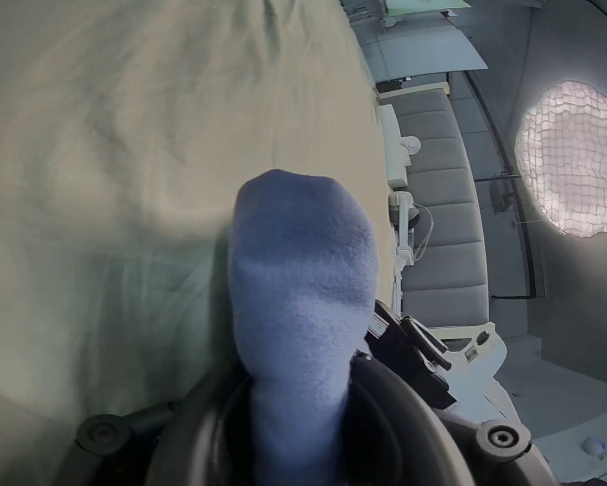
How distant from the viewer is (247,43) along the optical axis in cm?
12.3

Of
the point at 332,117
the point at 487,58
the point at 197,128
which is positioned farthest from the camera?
the point at 487,58

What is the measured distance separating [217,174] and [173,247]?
41 millimetres

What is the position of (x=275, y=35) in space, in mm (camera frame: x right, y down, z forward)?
(-26, -175, 156)

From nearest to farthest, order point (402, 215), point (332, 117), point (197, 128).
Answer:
point (197, 128)
point (332, 117)
point (402, 215)

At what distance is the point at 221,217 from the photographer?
0.106 meters

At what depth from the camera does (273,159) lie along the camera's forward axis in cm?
15.0

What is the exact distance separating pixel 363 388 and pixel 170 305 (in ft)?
0.235

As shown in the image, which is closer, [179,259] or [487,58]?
[179,259]

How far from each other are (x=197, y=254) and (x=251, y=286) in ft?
0.125

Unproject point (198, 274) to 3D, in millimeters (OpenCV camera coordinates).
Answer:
(-42, 13, 92)

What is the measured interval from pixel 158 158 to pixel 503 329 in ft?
14.565

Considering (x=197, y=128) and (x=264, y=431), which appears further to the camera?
(x=197, y=128)

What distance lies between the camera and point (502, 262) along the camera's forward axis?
3.081 metres

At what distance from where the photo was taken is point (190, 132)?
90 mm

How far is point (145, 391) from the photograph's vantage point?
61 millimetres

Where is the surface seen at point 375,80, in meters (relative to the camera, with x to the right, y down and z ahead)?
(0.843, -1.927, 2.378)

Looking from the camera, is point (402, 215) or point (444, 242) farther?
point (444, 242)

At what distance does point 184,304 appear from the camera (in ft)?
0.274

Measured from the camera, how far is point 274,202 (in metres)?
0.071

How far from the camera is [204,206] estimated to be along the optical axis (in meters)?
0.097

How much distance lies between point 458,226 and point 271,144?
902mm

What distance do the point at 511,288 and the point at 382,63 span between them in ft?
12.673
